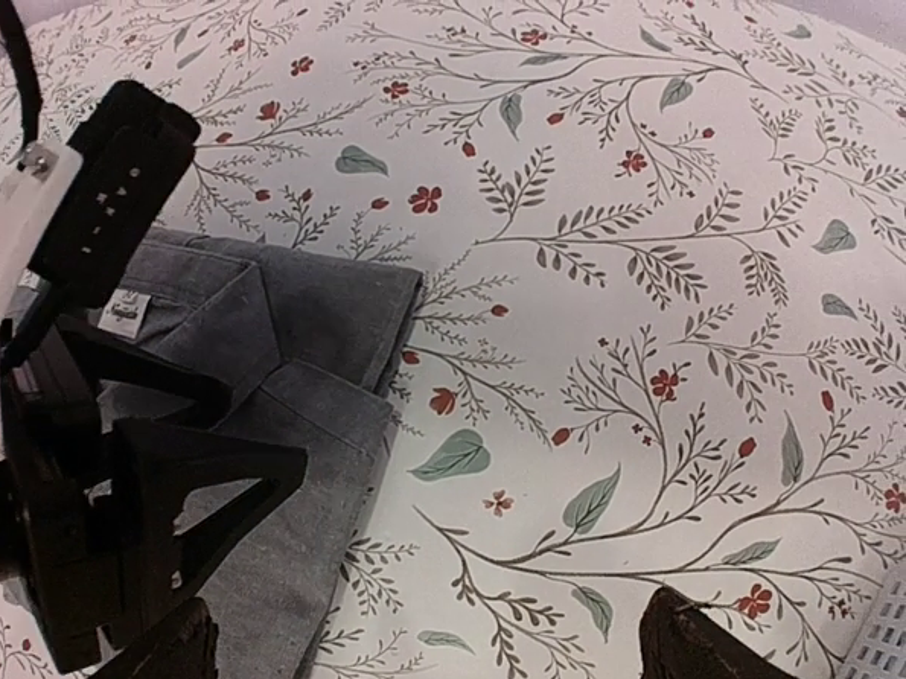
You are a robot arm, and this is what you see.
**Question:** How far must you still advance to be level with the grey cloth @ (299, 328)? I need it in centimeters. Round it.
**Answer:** 15 centimeters.

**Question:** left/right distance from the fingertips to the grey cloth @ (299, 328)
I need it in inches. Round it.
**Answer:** Left 2 inches.

